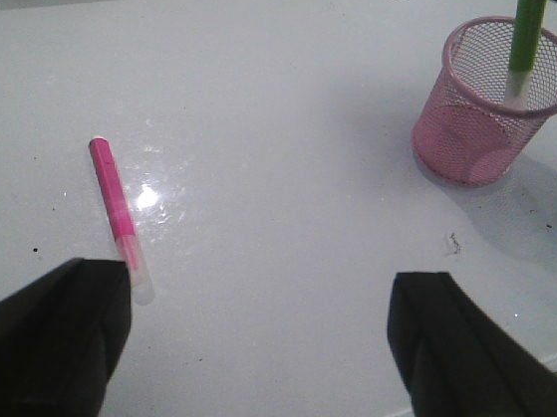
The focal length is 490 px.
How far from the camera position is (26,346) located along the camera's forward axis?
0.080 metres

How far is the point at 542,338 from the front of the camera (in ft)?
1.132

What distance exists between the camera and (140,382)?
324mm

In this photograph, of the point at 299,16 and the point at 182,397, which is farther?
the point at 299,16

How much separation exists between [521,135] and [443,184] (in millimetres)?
77

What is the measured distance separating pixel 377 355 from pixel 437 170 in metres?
0.154

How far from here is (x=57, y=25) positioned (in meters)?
0.473

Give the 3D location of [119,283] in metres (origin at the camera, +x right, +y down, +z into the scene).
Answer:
(-0.033, 0.015, 0.101)

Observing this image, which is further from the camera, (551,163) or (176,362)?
(551,163)

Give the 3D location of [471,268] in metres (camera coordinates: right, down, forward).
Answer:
(0.142, 0.044, 0.366)

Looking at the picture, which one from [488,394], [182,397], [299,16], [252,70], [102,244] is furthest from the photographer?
[299,16]

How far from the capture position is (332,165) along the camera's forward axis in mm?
404

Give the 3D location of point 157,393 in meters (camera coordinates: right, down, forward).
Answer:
(-0.078, 0.120, 0.322)

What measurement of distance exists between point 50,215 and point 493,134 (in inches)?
12.98

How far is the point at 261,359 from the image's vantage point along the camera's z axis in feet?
1.093

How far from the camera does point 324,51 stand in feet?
1.518

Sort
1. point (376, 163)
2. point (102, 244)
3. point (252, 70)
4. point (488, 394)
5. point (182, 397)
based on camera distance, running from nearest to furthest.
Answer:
point (488, 394) → point (182, 397) → point (102, 244) → point (376, 163) → point (252, 70)

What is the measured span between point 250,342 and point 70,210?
0.175 meters

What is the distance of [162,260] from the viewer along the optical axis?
36.3 cm

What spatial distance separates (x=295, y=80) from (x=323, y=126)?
0.058 metres

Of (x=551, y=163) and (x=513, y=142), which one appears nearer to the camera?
(x=513, y=142)

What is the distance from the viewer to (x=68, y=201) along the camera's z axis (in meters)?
0.384

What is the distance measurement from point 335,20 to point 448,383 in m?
0.458
